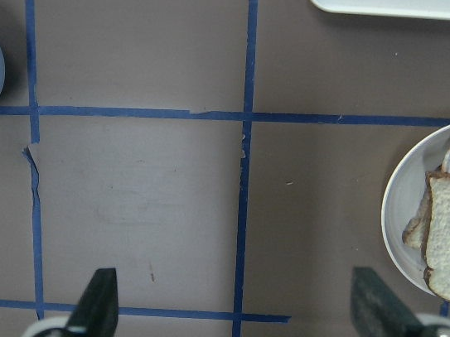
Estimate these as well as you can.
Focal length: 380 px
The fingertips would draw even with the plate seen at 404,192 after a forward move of 26.4 cm.
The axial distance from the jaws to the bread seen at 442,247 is 24.2 cm.
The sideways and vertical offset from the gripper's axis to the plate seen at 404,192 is 21.0 cm to the right and 3.1 cm down.
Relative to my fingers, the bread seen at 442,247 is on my right.
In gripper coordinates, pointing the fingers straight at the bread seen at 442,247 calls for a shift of 24.4 cm to the right and 8.6 cm down.
